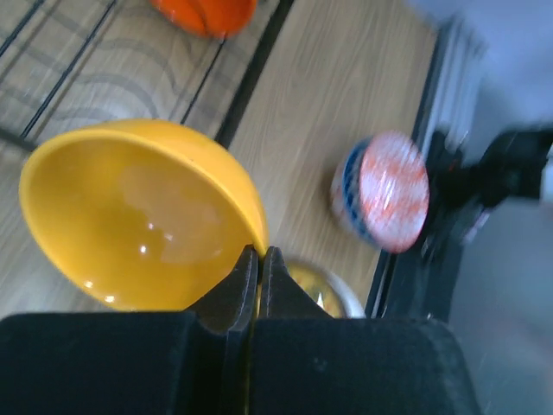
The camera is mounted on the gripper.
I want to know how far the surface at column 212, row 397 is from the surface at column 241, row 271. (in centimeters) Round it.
6

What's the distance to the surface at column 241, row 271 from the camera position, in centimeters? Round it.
11

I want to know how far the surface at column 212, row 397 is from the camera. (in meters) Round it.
0.05

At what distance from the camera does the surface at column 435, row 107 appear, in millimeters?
525

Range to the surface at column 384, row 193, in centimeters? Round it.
40

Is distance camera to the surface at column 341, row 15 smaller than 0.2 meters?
no

